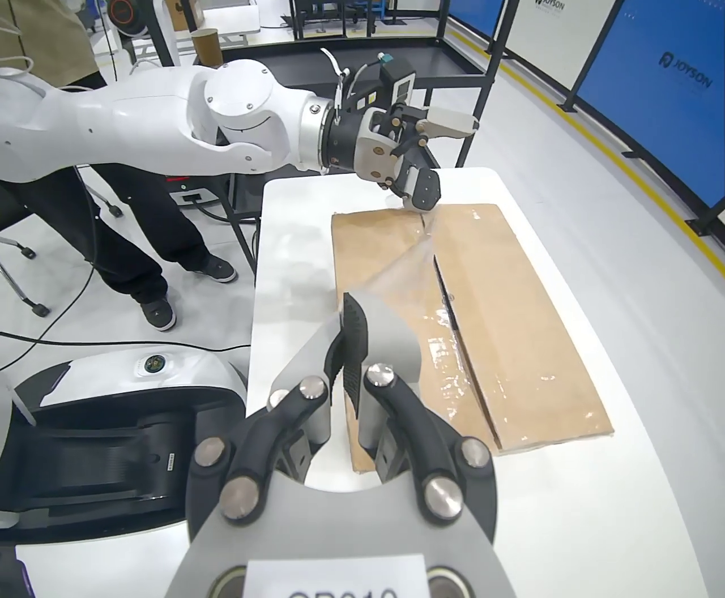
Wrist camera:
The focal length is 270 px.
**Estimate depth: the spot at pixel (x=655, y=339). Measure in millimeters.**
1123

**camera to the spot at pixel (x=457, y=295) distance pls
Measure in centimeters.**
30.7

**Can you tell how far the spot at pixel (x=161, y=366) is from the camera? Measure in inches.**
23.4

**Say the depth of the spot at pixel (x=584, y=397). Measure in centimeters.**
25.5

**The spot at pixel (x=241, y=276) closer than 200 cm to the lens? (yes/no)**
Yes

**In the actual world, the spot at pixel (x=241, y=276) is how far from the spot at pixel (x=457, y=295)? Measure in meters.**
1.078

